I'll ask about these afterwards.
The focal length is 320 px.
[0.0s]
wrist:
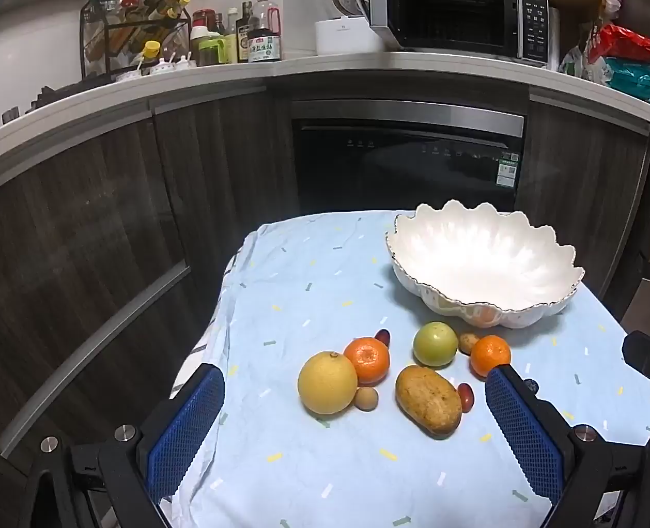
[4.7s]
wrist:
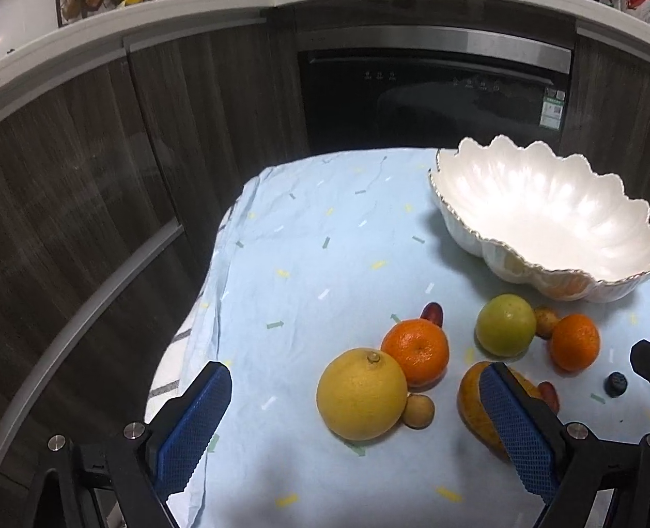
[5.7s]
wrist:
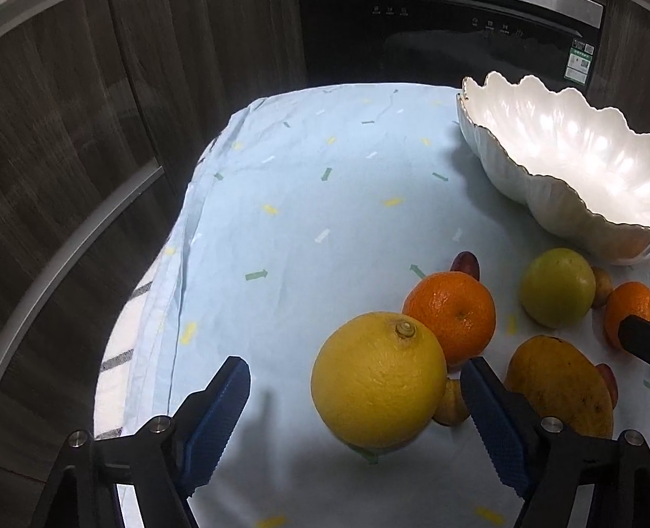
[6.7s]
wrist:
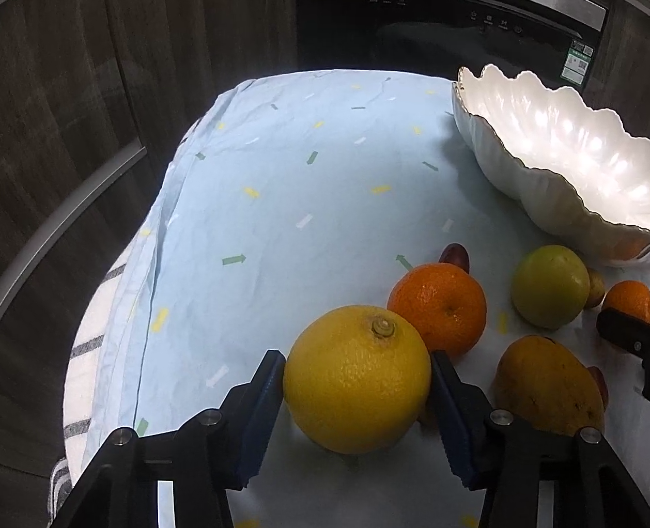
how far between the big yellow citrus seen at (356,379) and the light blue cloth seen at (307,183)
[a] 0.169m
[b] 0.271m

a

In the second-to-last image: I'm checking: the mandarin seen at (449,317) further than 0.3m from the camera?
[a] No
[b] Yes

a

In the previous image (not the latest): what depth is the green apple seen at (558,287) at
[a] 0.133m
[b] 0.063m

a

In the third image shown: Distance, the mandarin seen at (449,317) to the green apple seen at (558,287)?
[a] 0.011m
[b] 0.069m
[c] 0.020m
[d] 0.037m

b

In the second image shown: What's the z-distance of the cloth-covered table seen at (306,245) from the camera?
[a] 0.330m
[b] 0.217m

a

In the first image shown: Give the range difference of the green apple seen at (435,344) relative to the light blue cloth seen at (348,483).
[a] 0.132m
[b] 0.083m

b

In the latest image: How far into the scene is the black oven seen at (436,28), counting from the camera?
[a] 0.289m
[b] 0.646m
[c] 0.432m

c

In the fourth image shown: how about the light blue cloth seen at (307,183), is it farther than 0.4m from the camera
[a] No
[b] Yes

a

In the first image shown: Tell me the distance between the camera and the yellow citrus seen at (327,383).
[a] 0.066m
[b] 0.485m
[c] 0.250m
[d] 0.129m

c

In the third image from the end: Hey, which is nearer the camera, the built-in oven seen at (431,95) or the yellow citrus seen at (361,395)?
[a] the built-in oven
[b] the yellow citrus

b

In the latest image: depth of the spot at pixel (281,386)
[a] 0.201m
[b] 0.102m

b

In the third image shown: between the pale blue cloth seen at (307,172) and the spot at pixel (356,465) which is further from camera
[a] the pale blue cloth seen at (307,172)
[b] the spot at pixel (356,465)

a

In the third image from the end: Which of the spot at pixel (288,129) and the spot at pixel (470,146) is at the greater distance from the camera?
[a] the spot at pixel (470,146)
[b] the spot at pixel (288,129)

b

